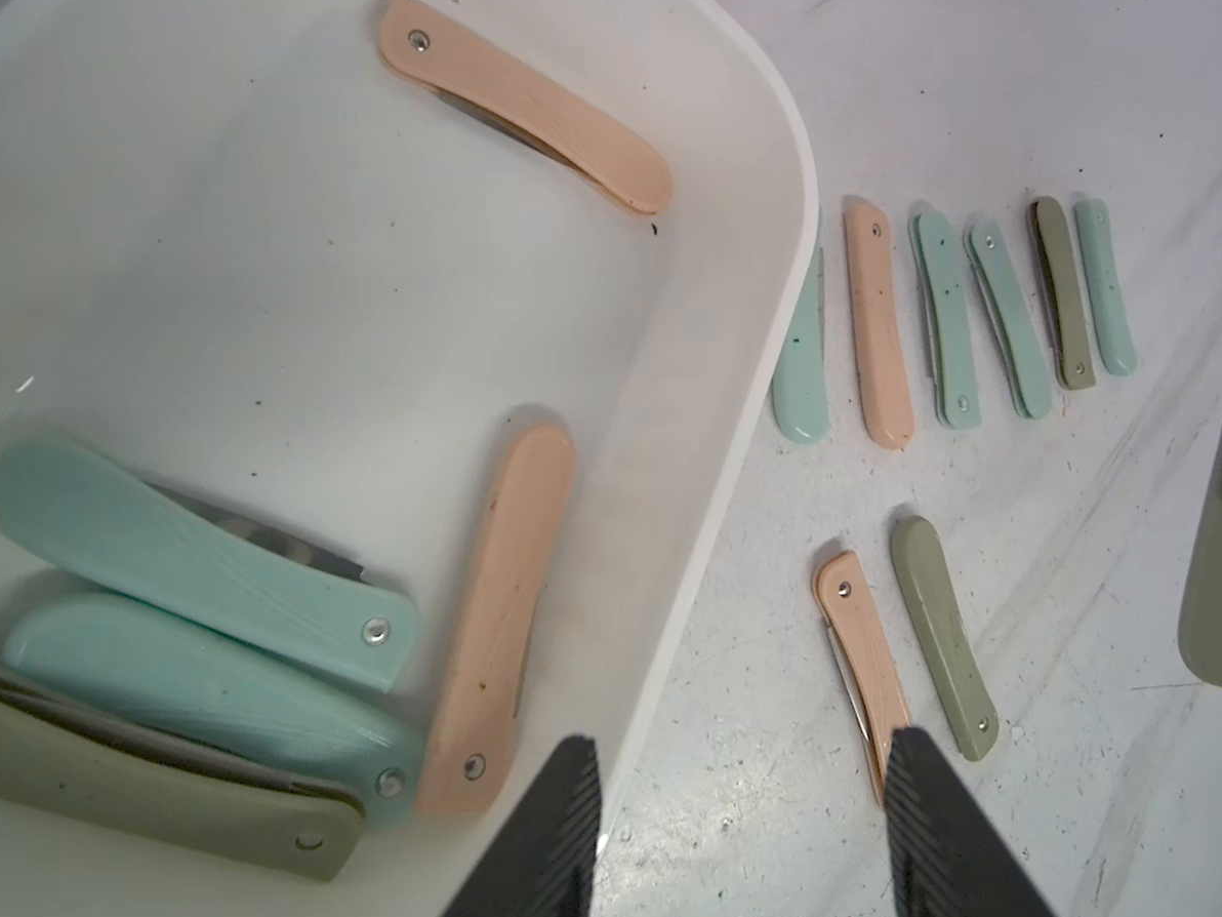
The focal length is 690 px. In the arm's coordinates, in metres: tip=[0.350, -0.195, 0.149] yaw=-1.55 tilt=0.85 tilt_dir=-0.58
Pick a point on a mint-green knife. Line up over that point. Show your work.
Mint-green knife: pixel (78, 513)
Where the gripper would land: (490, 639)
Error right in the picture: about -0.090 m
Error up in the picture: about 0.031 m
Picture right, in the arm's axes = (cos(yaw), sin(yaw)) = (cos(-1.55), sin(-1.55)) = (0.021, -1.000)
Picture up, in the arm's axes = (-sin(yaw), cos(yaw)) = (1.000, 0.021)
Move = error right * picture right + error up * picture up = -0.090 * (0.021, -1.000) + 0.031 * (1.000, 0.021) = (0.029, 0.091) m
Target = tip + move = (0.350, -0.195) + (0.029, 0.091) = (0.379, -0.104) m
Distance to move = sqrt(0.029^2 + 0.091^2) = 0.096 m
Lined up to begin with (within 0.02 m)? 0.096 >= 0.02, so no
